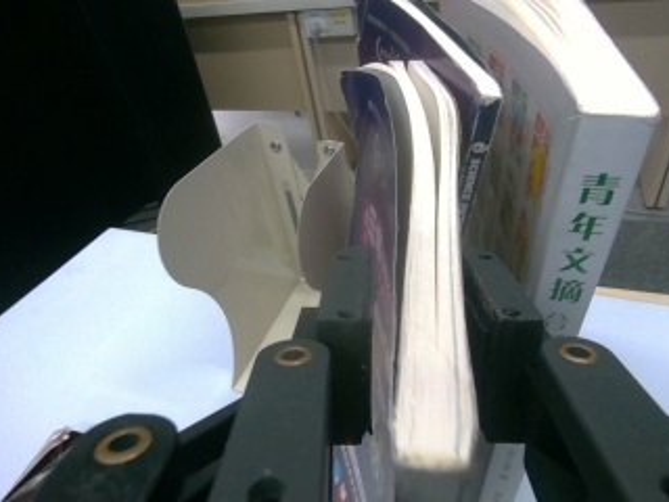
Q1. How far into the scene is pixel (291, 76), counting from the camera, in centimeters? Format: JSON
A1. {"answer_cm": 162.3}

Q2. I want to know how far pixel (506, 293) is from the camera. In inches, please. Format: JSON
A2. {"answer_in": 3.1}

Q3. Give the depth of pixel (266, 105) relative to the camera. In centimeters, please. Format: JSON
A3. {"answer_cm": 173.8}

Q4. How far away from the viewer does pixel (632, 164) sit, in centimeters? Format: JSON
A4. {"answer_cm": 10.1}

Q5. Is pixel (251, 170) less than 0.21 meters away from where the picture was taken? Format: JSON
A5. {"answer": false}

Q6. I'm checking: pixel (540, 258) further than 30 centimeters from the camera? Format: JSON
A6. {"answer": false}

